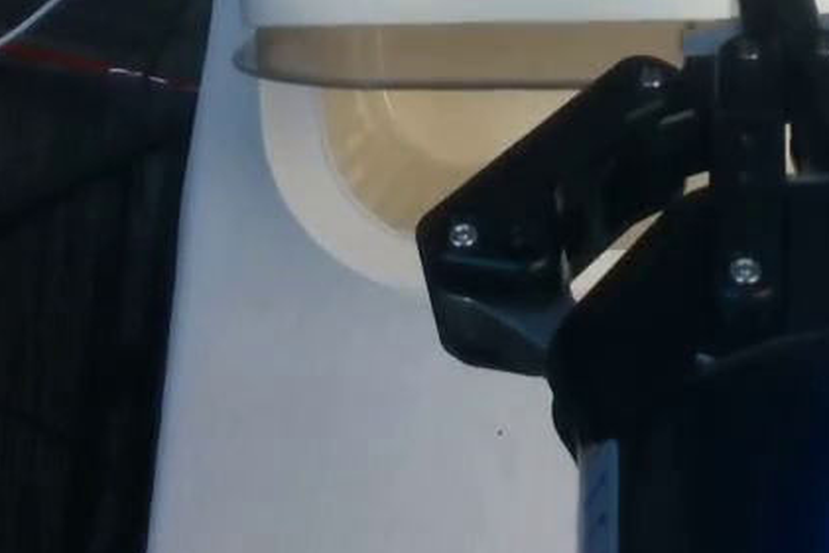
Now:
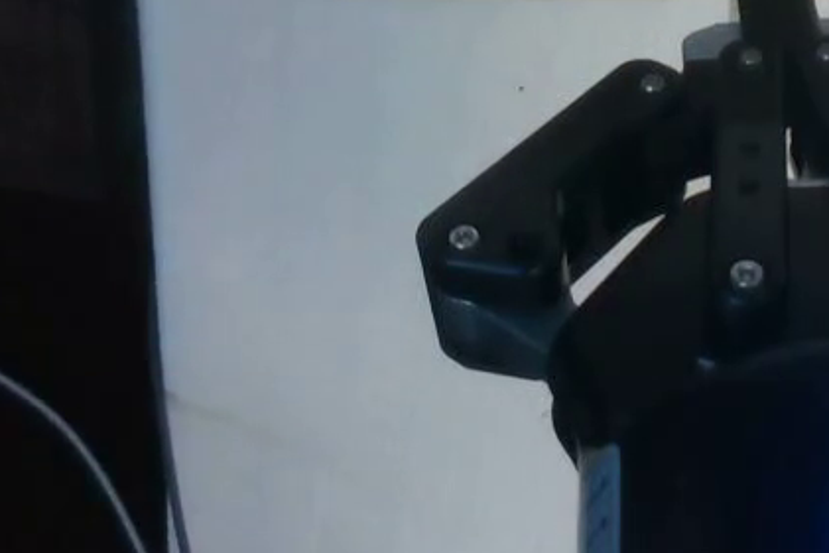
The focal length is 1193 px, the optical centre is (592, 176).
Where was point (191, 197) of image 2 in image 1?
[188, 549]
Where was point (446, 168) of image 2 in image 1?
[429, 513]
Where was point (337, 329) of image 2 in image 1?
out of view
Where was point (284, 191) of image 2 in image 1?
[276, 541]
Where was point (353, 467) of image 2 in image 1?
out of view
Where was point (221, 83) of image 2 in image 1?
[233, 432]
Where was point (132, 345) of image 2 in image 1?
out of view
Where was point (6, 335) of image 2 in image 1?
out of view
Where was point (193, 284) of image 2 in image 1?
out of view
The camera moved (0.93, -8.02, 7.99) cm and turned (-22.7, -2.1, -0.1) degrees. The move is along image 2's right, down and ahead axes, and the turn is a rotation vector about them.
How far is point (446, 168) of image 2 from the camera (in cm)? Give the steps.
In image 1: (429, 513)
Lens distortion: small
With the camera's turn undone = (429, 513) rotated by (22.7, 2.1, 0.1) degrees = (478, 30)
Disparity in y = 30 - 168 = -138 px
Pixels from centre = 30 - 176 = -146 px
Depth = (focal length * move down - pixels from centre * move ahead) / disparity = (1193 * (-8.02) - (-146) * 7.99) / (-138) = (-9567.86 - (-1166.54)) / (-138) = -8401.32 / (-138) = 60.9 cm
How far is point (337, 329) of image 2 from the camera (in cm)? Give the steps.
In image 1: out of view, so can't triangulate
Estimated depth: about 67.1 cm
